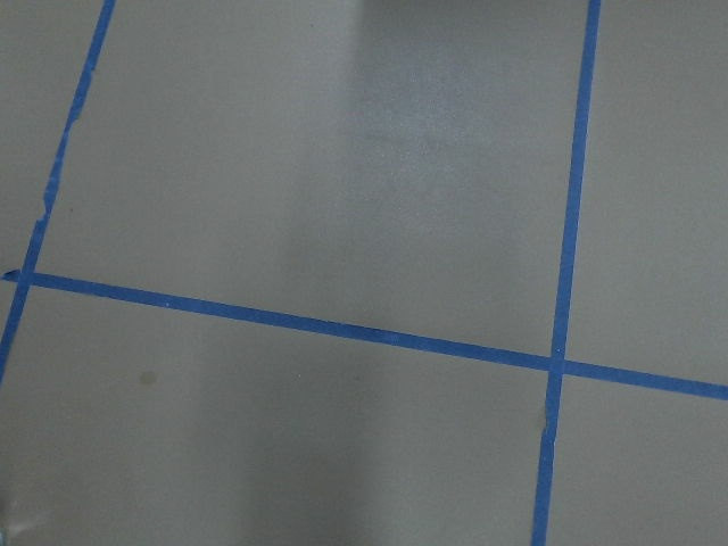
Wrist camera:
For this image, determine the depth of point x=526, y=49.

42.5cm

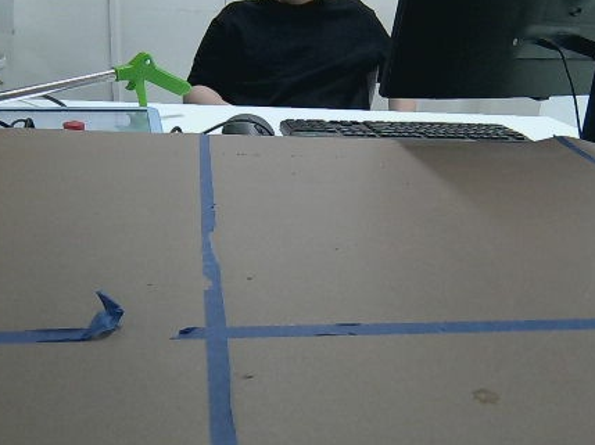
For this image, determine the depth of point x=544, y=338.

32.3cm

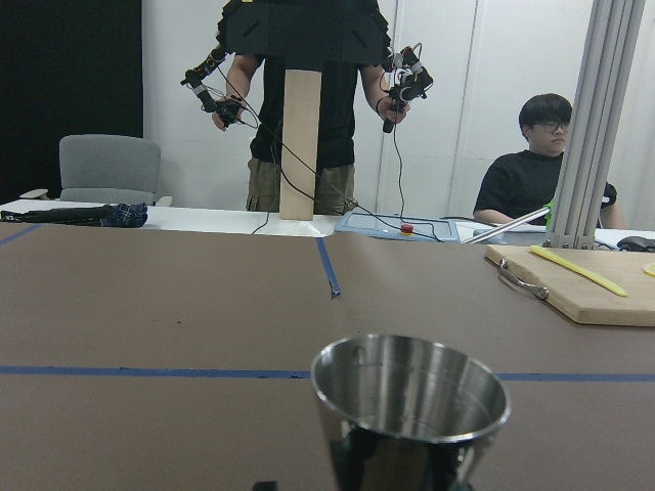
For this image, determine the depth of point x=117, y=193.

220.7cm

